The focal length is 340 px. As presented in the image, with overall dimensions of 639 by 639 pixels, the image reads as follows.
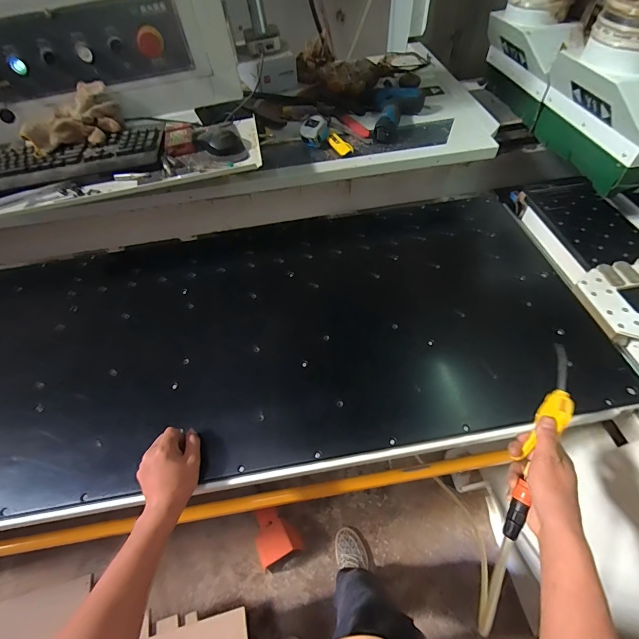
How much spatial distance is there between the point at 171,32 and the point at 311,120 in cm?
32.0

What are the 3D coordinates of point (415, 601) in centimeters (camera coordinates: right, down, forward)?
(33.4, 98.6, 118.8)

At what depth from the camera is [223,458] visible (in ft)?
1.848

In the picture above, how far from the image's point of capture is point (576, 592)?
0.357 metres

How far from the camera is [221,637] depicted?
0.913 metres

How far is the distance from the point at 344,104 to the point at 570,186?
2.187 ft

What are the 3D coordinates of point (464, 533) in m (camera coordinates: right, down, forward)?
(0.544, 0.803, 1.277)

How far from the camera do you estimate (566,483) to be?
407 millimetres

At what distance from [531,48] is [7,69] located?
3.652 ft

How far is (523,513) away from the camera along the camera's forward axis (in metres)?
0.440

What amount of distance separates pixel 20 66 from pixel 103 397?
601 mm

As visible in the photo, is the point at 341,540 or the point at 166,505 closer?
the point at 166,505

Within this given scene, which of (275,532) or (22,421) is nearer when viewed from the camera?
(22,421)

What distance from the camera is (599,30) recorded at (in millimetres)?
645

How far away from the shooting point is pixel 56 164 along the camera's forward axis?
2.099ft

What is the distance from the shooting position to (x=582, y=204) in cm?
86.8

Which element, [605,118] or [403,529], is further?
[403,529]

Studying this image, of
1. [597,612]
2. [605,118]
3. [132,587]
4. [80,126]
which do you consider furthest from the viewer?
[605,118]

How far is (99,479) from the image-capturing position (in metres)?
0.577

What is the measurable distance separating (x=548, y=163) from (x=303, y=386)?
112.7 cm

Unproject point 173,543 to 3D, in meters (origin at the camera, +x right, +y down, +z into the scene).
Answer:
(-0.565, 0.868, 1.313)

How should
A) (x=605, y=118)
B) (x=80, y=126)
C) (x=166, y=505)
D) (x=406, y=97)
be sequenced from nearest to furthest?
(x=166, y=505) < (x=80, y=126) < (x=605, y=118) < (x=406, y=97)

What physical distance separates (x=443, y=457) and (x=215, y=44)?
3.100ft
